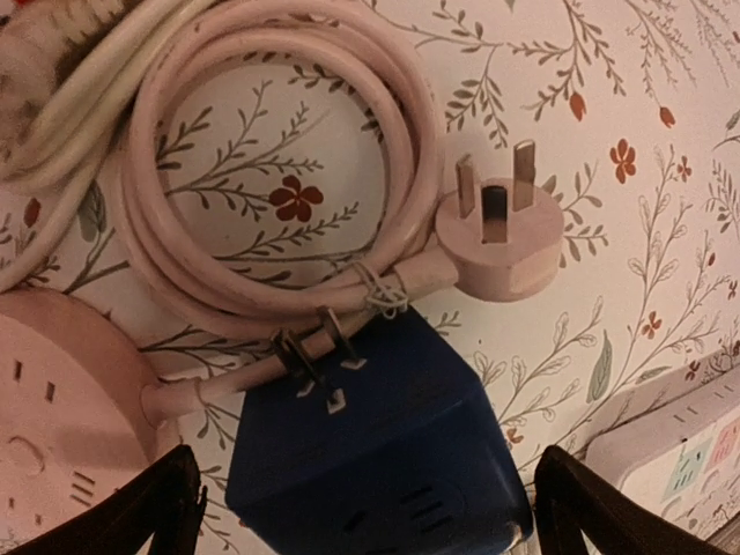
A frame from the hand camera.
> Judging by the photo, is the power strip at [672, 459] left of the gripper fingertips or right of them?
right
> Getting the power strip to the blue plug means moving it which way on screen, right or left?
left
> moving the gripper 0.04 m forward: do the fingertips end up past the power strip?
yes
